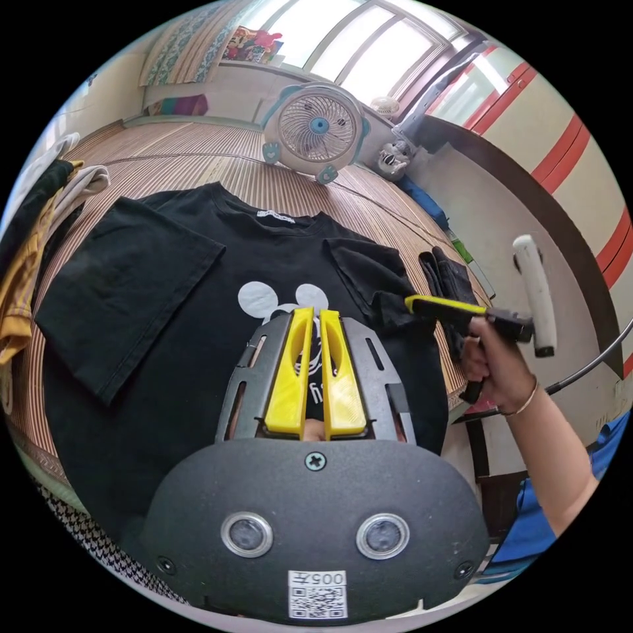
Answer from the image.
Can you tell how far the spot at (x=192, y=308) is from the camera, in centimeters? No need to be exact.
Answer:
Approximately 17 centimeters.
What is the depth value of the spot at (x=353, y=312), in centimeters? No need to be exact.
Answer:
Approximately 27 centimeters.
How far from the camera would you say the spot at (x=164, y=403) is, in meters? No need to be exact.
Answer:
That's 0.12 meters.
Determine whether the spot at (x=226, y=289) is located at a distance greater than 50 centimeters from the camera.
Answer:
no
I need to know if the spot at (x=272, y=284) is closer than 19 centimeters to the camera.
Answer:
no
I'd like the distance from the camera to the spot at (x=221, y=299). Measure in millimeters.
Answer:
Roughly 194 millimeters from the viewpoint.
